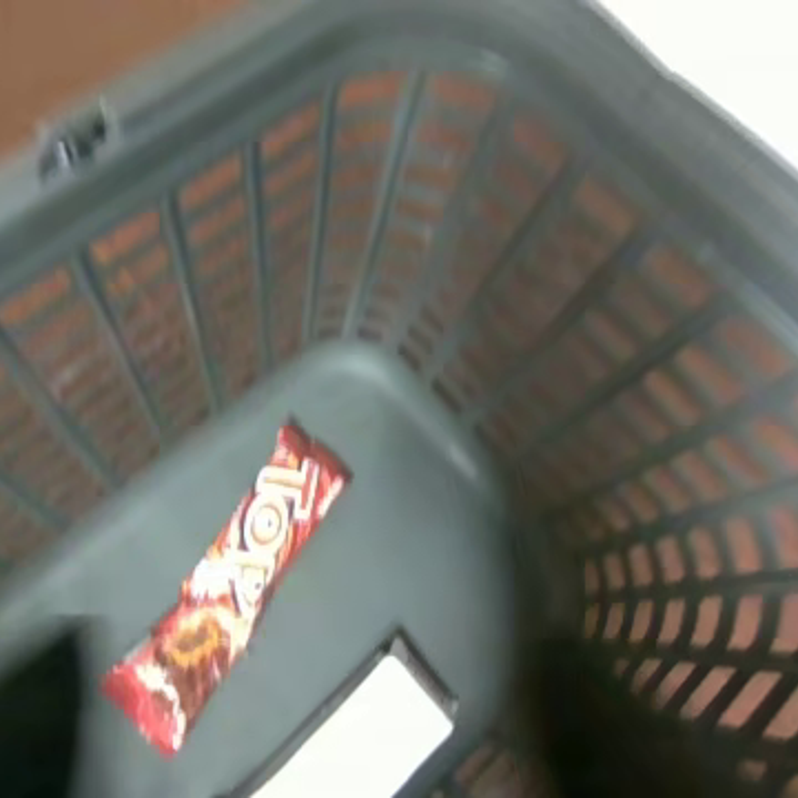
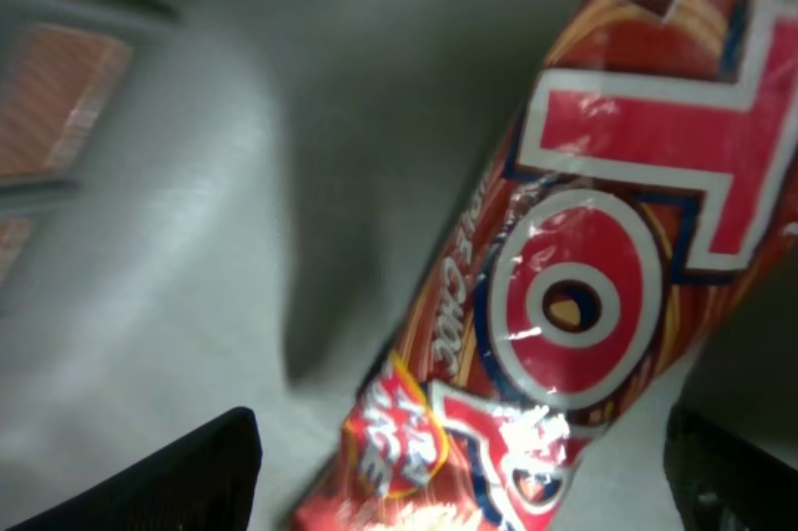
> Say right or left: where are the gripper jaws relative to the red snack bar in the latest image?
left
